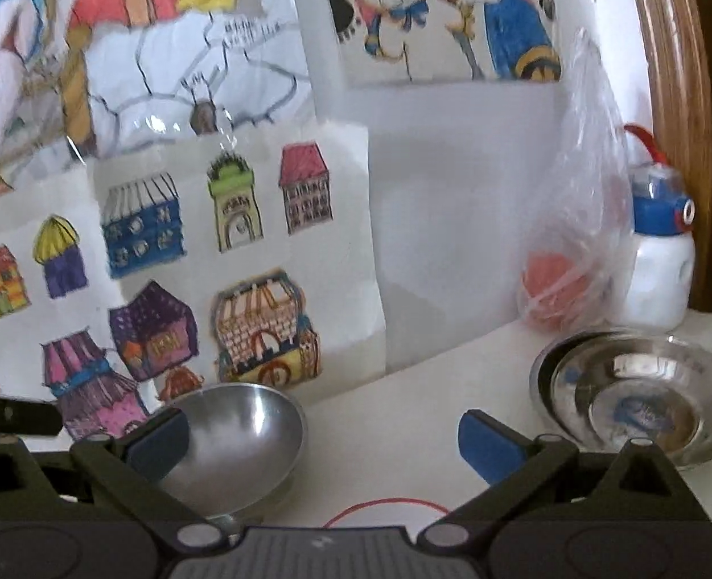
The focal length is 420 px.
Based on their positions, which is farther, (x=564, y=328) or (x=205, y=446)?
(x=564, y=328)

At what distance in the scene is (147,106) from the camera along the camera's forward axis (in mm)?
231

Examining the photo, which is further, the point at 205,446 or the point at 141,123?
the point at 205,446

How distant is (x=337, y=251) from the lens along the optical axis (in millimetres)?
322

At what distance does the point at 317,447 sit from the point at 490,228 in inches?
9.76

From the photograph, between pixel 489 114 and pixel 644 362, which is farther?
pixel 489 114

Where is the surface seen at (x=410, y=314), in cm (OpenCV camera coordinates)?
(4.8, 2.2, 37.0)

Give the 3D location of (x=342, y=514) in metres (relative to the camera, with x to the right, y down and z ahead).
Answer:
(-0.006, 0.138, 0.233)

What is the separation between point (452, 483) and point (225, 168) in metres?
0.257

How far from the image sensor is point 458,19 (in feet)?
0.992

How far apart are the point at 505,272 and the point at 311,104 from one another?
0.810ft

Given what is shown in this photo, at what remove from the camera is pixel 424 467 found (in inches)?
10.49

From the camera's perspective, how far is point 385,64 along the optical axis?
0.950 ft

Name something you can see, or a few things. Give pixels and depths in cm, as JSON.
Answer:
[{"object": "stacked plates", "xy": [638, 399], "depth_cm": 26.4}, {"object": "white table", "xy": [376, 473], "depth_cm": 26.7}]

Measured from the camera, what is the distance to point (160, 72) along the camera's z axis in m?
0.227

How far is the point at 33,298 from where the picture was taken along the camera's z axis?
22.8cm

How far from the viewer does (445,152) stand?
1.103ft

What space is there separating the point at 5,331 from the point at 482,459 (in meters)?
0.308
